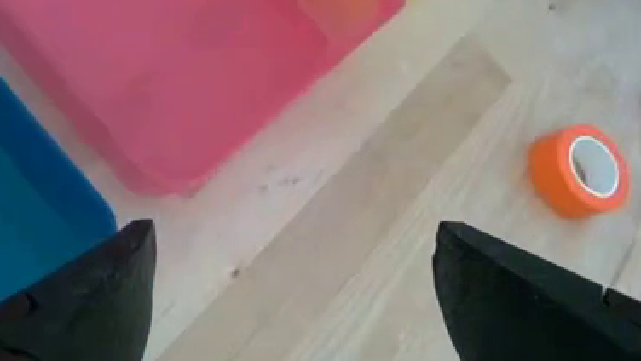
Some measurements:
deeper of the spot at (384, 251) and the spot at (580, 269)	spot at (580, 269)
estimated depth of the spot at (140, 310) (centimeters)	9.2
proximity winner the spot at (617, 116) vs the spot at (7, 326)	spot at (7, 326)
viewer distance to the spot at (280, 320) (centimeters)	29.8
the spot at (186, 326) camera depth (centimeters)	27.6
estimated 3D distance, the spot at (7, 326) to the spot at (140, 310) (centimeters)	3.1
